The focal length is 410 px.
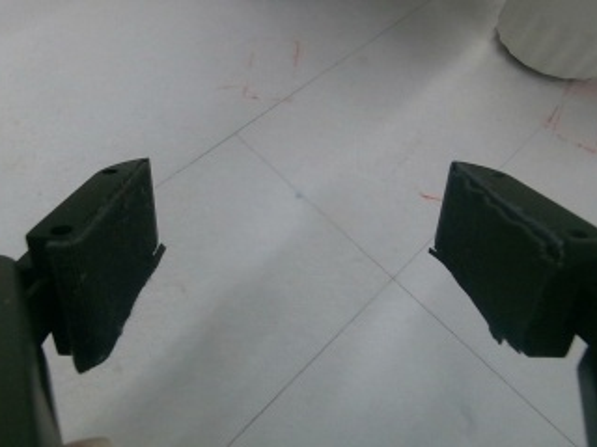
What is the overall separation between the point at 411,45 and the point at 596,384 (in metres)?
0.192

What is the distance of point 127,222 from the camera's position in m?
0.090

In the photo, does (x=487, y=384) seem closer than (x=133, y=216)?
No

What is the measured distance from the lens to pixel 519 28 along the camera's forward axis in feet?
0.661

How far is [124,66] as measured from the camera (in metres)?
0.195

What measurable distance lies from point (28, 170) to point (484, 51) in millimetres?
230

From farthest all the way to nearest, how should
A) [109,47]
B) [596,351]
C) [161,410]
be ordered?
[109,47]
[161,410]
[596,351]

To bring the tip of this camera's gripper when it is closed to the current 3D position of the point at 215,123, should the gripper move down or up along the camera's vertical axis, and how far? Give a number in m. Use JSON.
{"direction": "up", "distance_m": 0.041}

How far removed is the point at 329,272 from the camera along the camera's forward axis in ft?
0.507

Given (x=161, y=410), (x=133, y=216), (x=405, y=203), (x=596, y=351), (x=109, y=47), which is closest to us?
(x=596, y=351)

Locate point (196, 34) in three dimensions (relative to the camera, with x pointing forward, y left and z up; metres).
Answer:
(0.210, 0.054, 0.100)

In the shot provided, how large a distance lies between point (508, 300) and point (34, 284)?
9.3 centimetres

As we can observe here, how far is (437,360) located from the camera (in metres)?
0.143

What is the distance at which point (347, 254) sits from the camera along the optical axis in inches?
6.26

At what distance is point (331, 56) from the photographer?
20.9cm

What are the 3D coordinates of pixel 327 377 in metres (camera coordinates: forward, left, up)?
(0.137, -0.009, -0.052)

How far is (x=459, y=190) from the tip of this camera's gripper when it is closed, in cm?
4.2

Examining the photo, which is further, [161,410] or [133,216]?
[161,410]

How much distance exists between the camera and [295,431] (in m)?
0.128

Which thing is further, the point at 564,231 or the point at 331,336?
the point at 331,336

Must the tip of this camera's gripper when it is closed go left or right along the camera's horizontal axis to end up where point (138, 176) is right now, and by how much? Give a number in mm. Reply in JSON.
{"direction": "left", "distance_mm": 36}

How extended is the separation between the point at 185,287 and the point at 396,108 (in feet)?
0.420

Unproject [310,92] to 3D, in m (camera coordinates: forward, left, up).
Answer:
(0.197, -0.006, 0.064)

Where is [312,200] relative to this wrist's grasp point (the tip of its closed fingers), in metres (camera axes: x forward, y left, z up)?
(0.061, -0.008, 0.005)

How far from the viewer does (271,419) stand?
5.07 inches

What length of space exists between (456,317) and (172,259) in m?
0.107

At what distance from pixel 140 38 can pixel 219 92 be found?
57mm
